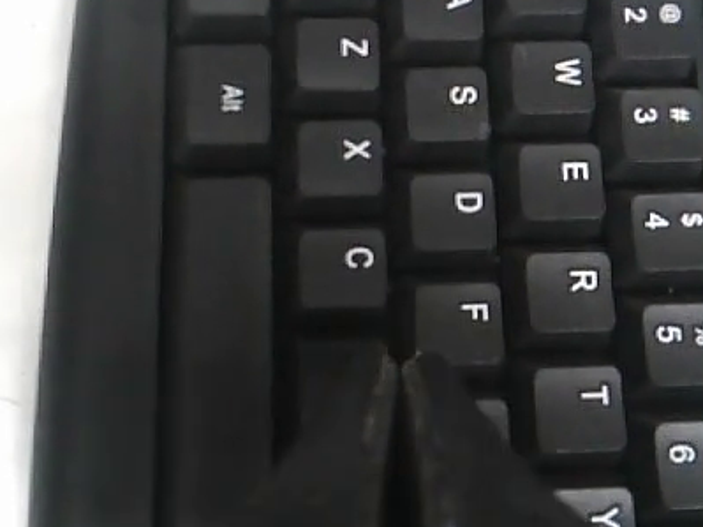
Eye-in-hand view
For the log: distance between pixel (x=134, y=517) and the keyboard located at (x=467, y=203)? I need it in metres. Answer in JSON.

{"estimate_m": 0.072}

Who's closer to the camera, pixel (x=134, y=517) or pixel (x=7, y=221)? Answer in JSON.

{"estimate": "pixel (x=134, y=517)"}

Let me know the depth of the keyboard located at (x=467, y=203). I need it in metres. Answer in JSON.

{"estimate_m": 0.145}

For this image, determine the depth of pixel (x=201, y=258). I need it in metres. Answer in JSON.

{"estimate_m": 0.143}

